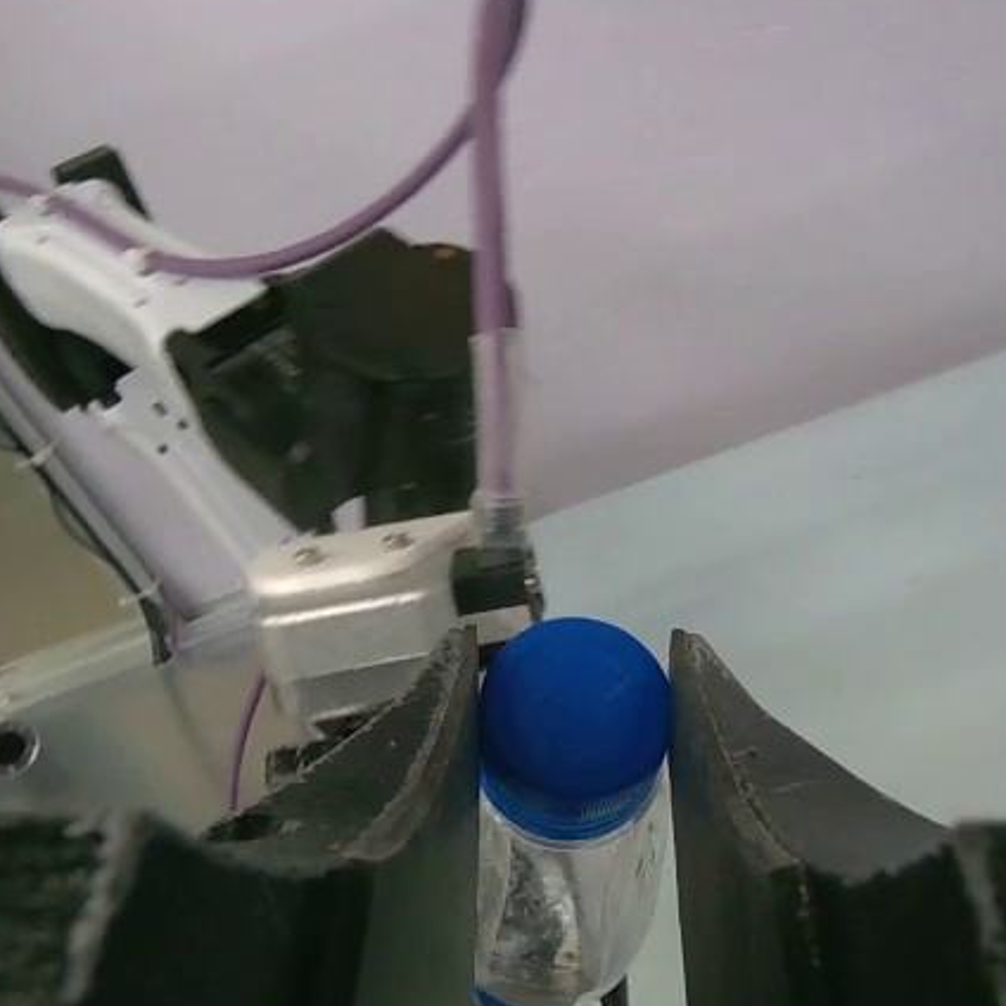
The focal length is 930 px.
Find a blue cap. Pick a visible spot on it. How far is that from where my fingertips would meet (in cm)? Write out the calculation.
Where the fingertips would meet: at (584, 647), depth: about 14.9 cm
Blue cap: at (572, 691), depth: about 13.4 cm
Forward = object depth - fingertip depth = 13.4 - 14.9 = -1.5 cm
Right of the fingertips: about -0.1 cm
Down from the fingertips: about 0.5 cm
Total distance = sqrt(forward^2 + right^2 + down^2) = sqrt((-1.5)^2 + (-0.1)^2 + 0.5^2) = 1.6 cm
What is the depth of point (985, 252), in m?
0.874
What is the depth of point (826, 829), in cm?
7.2
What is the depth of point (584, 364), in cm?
87.0
